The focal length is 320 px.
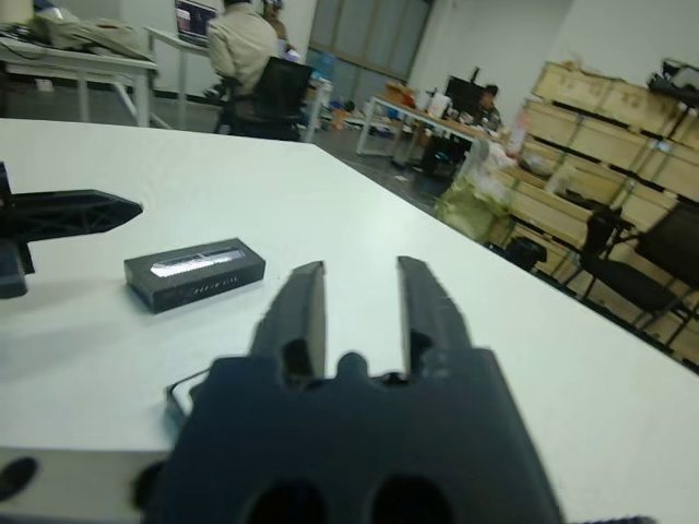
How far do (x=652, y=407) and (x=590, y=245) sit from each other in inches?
78.21

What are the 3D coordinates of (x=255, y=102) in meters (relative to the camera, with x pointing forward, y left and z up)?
(2.039, 0.668, 1.124)

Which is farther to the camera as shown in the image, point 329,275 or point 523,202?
point 523,202

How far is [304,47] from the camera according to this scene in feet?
13.046

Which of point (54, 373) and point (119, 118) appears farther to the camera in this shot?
point (119, 118)

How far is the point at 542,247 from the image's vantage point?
2.326 metres

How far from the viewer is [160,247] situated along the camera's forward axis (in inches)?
13.95

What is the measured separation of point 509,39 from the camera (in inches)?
140.46

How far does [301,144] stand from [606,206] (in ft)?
7.919

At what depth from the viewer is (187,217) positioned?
1.375 feet

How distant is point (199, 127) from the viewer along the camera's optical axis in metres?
2.983

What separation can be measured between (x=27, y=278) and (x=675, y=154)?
2914 mm

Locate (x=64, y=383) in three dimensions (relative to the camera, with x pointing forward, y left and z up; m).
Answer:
(0.210, 0.196, -0.068)

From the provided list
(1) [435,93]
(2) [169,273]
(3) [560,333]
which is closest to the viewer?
(2) [169,273]

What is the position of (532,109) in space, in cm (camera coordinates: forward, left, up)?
(267.9, -142.3, 141.7)

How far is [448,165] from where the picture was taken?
13.007ft

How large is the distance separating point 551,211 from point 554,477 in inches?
99.49

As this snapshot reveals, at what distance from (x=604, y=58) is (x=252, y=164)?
3.101 metres

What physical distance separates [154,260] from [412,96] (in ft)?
12.744

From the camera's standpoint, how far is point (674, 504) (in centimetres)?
26.5

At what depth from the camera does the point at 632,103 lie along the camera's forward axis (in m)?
2.199

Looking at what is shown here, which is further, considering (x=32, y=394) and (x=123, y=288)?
(x=123, y=288)

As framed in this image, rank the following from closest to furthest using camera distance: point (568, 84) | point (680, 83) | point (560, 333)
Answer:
point (560, 333)
point (680, 83)
point (568, 84)
